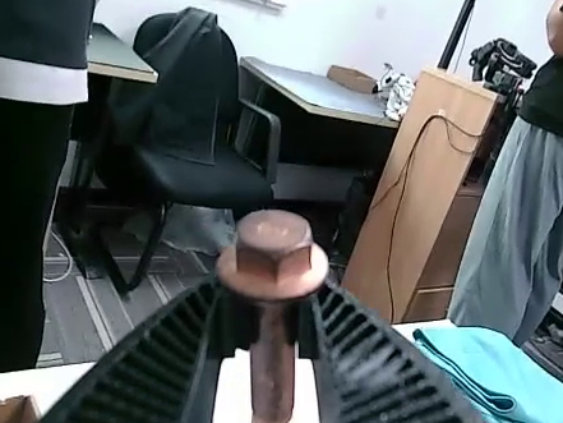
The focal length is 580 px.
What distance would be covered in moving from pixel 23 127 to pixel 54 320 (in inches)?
40.82

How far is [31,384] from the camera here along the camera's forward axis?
50.2 centimetres

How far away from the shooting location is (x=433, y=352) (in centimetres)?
61.2

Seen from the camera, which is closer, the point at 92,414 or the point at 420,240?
the point at 92,414

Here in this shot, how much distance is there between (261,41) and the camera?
254.8 centimetres

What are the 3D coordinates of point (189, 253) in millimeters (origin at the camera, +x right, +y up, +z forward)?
(-376, -172, 2379)

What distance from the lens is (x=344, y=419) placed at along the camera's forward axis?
0.286ft

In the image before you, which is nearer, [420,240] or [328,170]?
[420,240]

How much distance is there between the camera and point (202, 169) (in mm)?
2070

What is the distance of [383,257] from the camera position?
2359 millimetres

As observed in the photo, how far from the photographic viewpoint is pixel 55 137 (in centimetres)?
94.8

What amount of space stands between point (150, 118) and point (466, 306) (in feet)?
4.239

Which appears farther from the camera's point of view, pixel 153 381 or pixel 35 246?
pixel 35 246

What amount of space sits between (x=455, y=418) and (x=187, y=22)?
2.214 metres

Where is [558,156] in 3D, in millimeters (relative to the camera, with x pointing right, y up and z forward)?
(785, 155, 1609)

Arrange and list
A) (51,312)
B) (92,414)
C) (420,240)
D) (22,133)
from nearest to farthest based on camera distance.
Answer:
1. (92,414)
2. (22,133)
3. (51,312)
4. (420,240)

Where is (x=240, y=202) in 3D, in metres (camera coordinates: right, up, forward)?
(-0.145, 0.032, 2.043)

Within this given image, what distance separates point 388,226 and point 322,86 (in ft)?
2.332

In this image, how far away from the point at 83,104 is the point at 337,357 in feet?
7.074

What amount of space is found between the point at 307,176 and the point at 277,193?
0.176 metres

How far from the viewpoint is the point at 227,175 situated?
2.080m

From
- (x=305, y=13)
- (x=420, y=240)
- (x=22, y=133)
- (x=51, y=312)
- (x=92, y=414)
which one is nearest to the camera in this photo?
(x=92, y=414)

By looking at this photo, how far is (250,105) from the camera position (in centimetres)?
235.5
